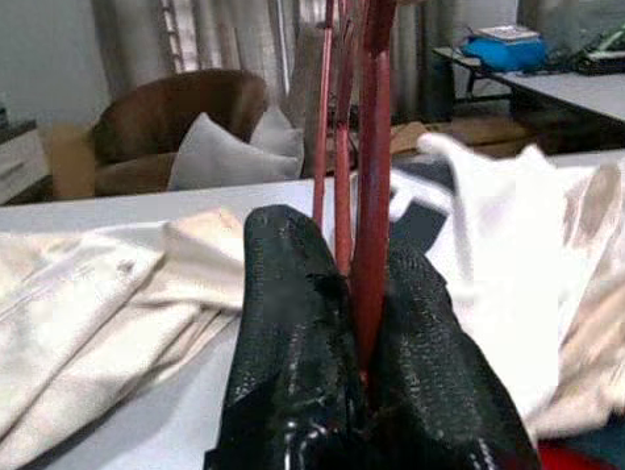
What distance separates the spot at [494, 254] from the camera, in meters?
In this image, the depth of the spot at [494, 254] is roughly 0.316 meters.
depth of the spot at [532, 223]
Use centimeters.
The spot at [532, 223] has a depth from the camera of 34.1 centimeters.
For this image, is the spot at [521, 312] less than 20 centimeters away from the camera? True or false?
false
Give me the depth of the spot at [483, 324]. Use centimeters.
Along the camera's viewing axis, the spot at [483, 324] is 27.5 centimeters out.
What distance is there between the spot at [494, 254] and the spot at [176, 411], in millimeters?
Between the spot at [494, 254] and the spot at [176, 411], the distance is 237 millimeters.
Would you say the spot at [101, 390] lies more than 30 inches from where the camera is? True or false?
false
